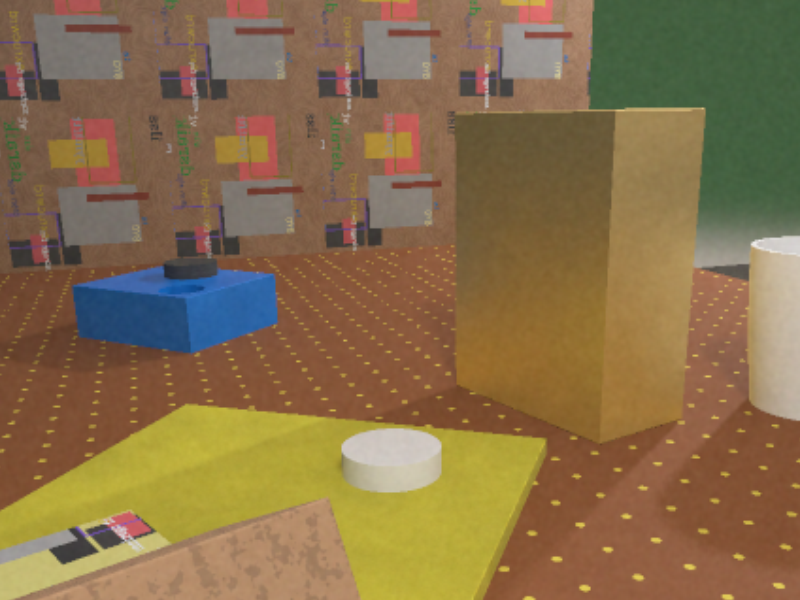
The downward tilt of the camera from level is 12°.
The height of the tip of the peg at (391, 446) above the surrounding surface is 1.2 cm.
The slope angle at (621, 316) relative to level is 90°.
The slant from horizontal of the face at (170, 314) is 90°.
